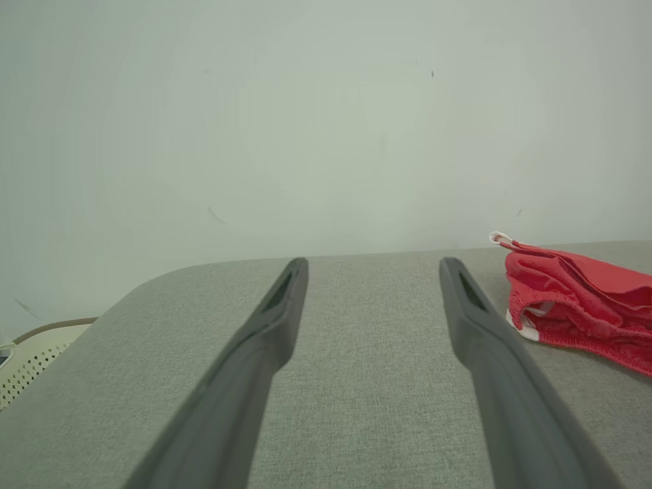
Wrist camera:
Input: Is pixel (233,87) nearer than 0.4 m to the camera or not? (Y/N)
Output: N
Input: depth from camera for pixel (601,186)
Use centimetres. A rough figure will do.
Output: approx. 54 cm
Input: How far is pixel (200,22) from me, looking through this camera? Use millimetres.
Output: approx. 501 mm
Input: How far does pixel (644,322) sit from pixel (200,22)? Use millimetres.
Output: approx. 642 mm
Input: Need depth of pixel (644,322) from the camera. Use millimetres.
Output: approx. 219 mm
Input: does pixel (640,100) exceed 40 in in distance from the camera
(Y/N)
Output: N
